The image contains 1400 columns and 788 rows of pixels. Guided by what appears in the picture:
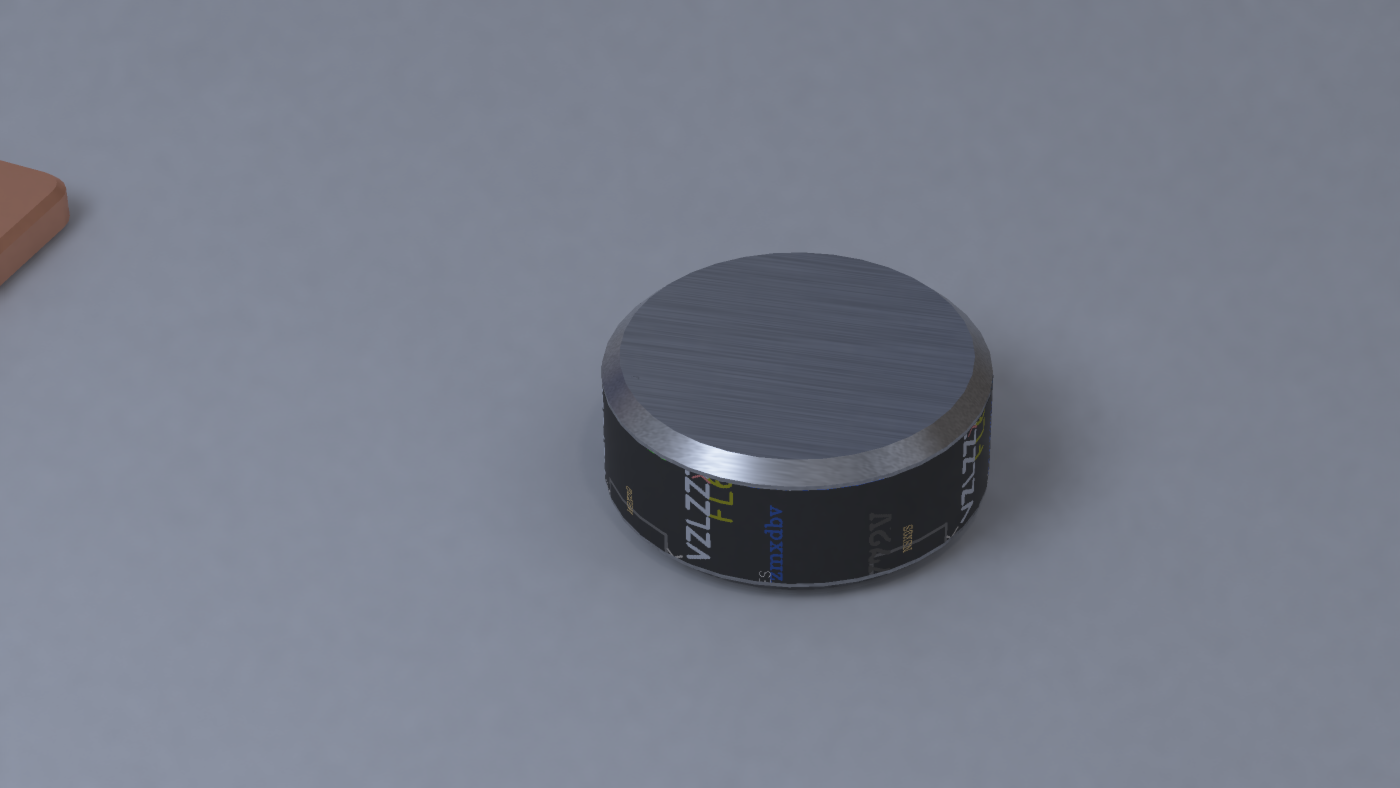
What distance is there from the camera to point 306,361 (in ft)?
2.883

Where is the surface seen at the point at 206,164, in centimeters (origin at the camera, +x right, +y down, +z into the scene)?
(-12.4, -5.7, 94.7)

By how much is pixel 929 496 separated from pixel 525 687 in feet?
0.312

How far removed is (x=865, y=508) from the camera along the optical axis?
794 mm

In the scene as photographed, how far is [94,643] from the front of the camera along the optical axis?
2.617 feet

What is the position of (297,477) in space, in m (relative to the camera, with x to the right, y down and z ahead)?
(-0.090, 0.019, 0.843)

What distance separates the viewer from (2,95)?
0.975 m

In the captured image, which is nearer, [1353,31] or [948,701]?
[948,701]

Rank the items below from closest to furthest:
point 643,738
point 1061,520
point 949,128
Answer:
point 643,738 → point 1061,520 → point 949,128

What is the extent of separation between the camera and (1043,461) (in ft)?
2.771

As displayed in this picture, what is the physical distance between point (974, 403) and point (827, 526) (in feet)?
0.141

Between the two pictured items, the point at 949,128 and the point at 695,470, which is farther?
the point at 949,128

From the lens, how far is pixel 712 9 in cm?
100.6

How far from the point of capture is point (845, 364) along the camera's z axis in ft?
2.676

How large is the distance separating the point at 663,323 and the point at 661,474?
0.043 meters

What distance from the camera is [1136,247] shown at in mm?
913

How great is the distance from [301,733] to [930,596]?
0.137 meters

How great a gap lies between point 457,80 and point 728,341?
7.23 inches

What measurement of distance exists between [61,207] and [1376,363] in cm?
31.7

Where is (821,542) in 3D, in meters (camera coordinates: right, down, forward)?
(0.026, 0.031, 0.797)

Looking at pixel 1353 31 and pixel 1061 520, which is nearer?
pixel 1061 520

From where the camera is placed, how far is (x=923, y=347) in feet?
2.691

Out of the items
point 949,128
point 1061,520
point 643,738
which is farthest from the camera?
point 949,128
